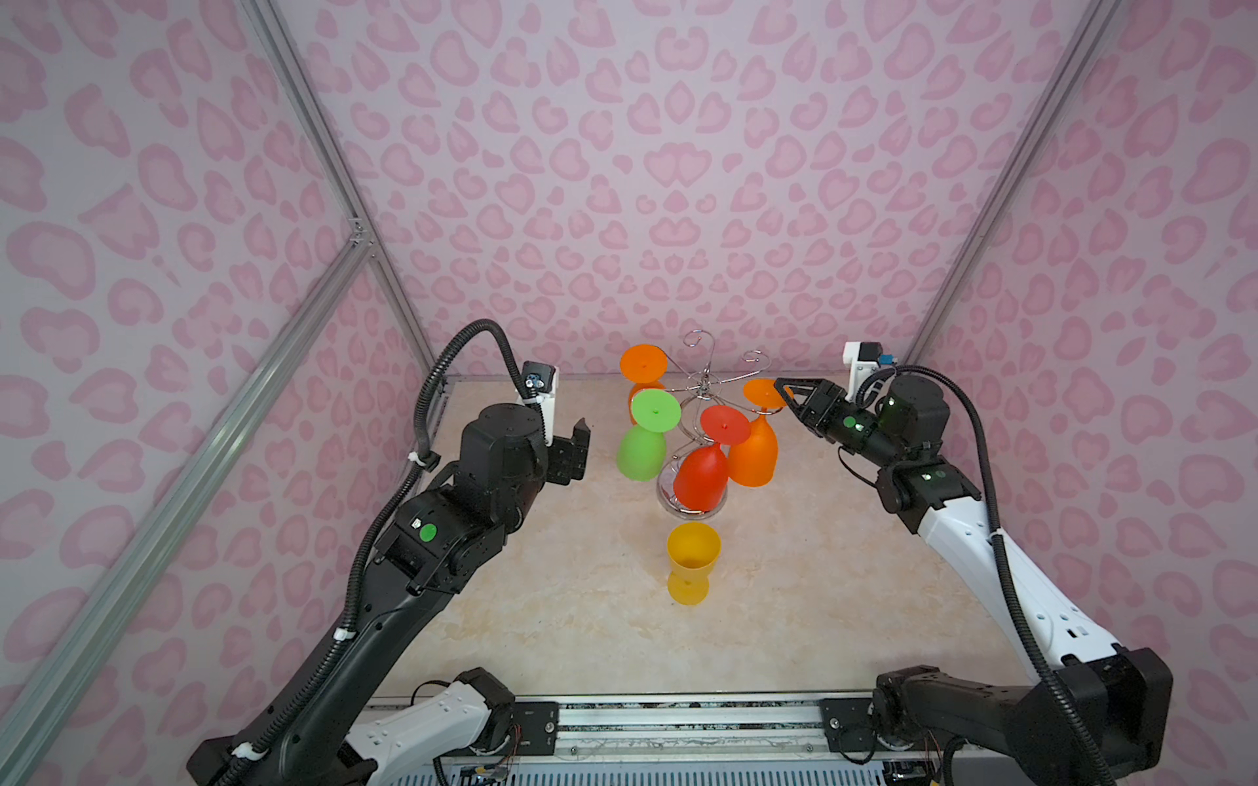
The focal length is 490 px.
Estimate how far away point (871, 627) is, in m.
0.848
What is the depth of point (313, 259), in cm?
82.9
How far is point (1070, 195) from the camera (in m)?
0.788
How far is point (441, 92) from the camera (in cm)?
79.4
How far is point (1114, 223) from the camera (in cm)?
72.4
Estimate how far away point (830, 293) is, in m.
1.089
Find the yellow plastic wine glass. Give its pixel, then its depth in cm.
(694, 547), 82.0 cm
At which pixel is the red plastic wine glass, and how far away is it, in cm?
(702, 473), 76.5 cm
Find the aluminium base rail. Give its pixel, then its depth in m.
(540, 739), 0.738 m
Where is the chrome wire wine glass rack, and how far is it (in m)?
(704, 392), 0.774 m
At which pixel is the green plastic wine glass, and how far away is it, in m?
(641, 449), 0.794 m
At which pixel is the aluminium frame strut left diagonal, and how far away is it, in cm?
(156, 543), 52.6 cm
